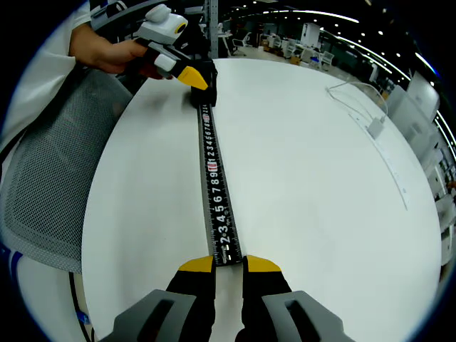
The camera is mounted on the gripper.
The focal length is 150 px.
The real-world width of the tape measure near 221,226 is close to 0.024 metres.
